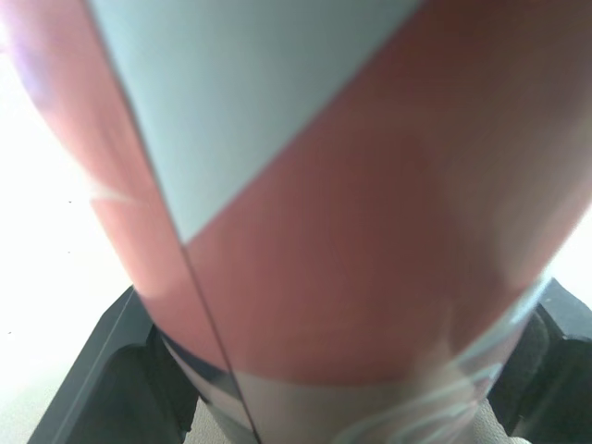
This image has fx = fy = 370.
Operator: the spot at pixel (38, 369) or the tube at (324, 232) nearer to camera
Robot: the tube at (324, 232)
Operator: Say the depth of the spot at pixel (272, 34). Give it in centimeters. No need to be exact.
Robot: 4 centimeters
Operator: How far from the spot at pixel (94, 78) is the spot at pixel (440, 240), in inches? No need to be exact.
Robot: 2 inches
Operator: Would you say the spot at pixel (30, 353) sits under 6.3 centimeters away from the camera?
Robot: no
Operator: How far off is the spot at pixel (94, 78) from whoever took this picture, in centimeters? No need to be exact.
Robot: 4 centimeters
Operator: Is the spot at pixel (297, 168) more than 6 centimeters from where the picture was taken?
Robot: no
